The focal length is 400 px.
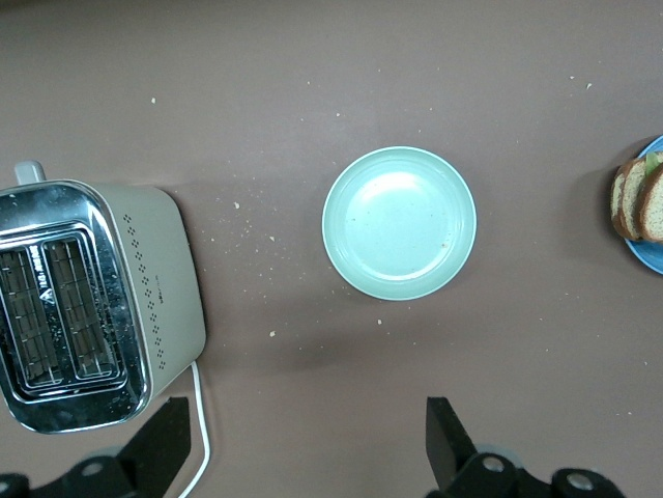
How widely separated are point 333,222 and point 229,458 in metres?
0.386

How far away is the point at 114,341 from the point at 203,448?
11.40 inches

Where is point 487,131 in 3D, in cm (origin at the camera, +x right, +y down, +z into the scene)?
(20.2, -16.1, 52.8)

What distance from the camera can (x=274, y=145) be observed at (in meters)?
0.540

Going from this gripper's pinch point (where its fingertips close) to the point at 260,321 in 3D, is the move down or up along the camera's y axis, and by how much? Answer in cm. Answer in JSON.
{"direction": "down", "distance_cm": 3.4}

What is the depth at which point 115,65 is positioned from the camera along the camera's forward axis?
53.4cm

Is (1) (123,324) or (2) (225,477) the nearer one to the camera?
(1) (123,324)

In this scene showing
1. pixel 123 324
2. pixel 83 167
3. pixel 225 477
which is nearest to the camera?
pixel 123 324

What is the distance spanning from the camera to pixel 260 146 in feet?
1.774

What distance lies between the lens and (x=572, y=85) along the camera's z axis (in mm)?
517

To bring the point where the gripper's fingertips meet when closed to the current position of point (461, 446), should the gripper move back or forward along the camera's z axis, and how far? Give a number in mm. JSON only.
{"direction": "back", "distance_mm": 50}

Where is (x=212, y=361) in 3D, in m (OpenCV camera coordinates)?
(-0.177, 0.156, 0.580)

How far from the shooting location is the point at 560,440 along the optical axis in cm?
57.5

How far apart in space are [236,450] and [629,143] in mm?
695

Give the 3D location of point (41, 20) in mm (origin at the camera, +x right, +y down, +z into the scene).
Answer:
(-389, -310, 531)

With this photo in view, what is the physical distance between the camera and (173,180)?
55.0cm

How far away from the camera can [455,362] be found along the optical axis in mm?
567

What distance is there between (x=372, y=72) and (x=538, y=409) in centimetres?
52.2

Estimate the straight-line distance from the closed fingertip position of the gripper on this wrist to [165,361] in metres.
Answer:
0.326

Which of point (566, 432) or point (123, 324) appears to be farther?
point (566, 432)

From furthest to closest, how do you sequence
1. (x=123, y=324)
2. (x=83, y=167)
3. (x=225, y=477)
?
1. (x=225, y=477)
2. (x=83, y=167)
3. (x=123, y=324)

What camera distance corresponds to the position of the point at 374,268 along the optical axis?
54.9cm

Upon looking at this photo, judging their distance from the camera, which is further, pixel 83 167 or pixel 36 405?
pixel 83 167

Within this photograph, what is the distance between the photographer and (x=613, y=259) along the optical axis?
21.35 inches

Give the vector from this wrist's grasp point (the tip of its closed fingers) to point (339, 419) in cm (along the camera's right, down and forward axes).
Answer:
(1.7, 18.0, 42.0)

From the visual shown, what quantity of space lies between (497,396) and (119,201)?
0.546 m
